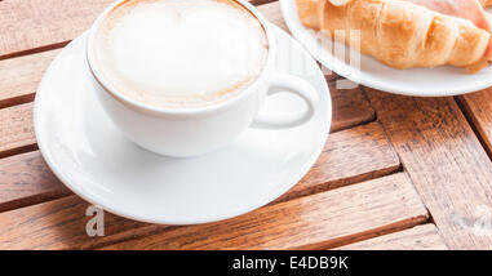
### Find the distance between the white coffee cup and the camera. I need it in mm. Format: JSON
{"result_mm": 479}

### Measure the straight-line distance from the white saucer @ (163,176) to the white coffee cup @ (203,118). I need it in mm. Format: JSON
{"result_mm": 44}

### Compared with the surface at (403,57), is the surface at (115,170) farther from the camera? Format: JSON
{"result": false}

### How far from the surface at (115,170) is the surface at (403,57) in mm? Format: JSON
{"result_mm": 178}

### Estimate how far the surface at (440,43) lies from the surface at (477,174) in the physical scene. I need it in mm. Format: JSON
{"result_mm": 77}

### Camera distance of the white saucer @ (163,176) in mm? Format: JSON
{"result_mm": 503}

### Guess how far the surface at (440,43) is from the lens. I need it in mm. Format: JSON
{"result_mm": 571}

### How far away does the surface at (477,174) sit from the point where this was shot in mm? Format: JSON
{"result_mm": 544}

